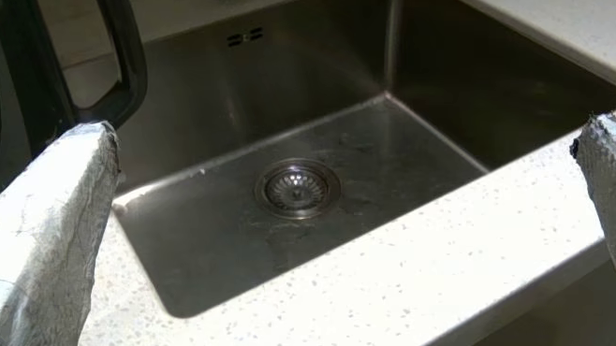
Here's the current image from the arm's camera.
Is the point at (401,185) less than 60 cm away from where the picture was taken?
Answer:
no
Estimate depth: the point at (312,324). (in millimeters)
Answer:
404 mm
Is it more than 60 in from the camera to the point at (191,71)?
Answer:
no
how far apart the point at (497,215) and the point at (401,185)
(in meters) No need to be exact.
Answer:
0.36 m
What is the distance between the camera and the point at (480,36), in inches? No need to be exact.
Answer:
31 in
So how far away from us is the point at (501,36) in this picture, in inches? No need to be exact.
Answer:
30 in
